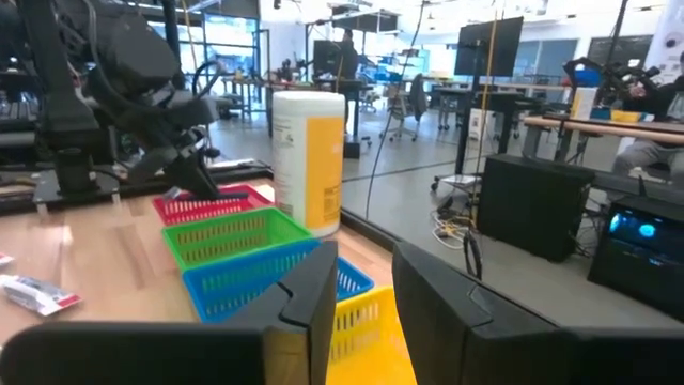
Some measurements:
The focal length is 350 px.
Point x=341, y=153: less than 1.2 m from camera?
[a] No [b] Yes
b
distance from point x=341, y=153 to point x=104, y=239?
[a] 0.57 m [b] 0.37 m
b
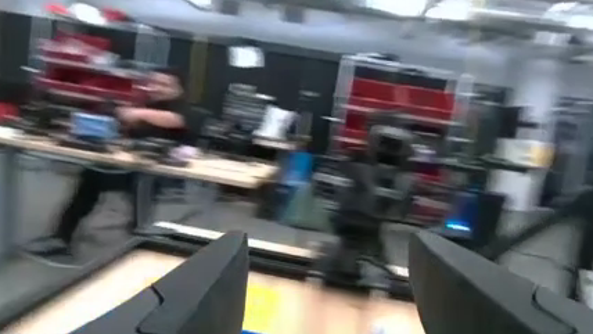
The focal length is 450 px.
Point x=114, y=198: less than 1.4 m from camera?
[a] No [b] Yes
a
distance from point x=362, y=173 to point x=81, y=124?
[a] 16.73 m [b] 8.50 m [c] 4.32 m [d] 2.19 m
d
